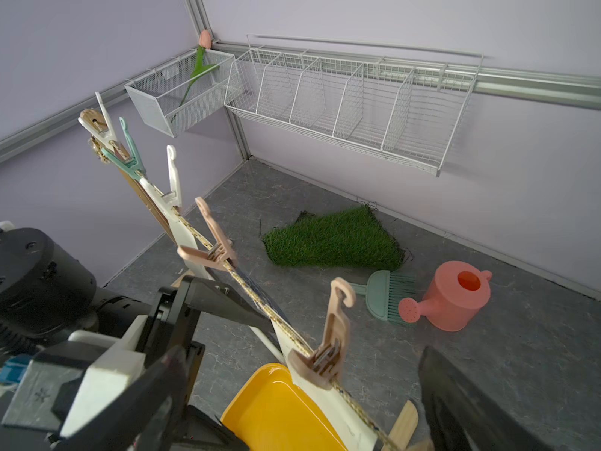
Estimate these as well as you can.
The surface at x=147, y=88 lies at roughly 68.6 cm from the camera.
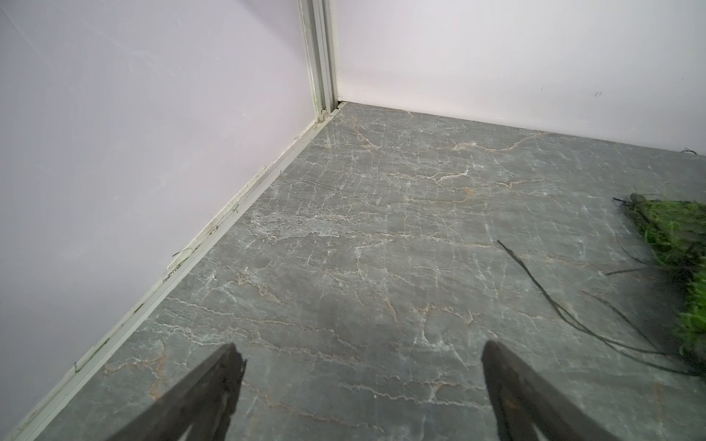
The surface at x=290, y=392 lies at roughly 16.0 cm from the camera.
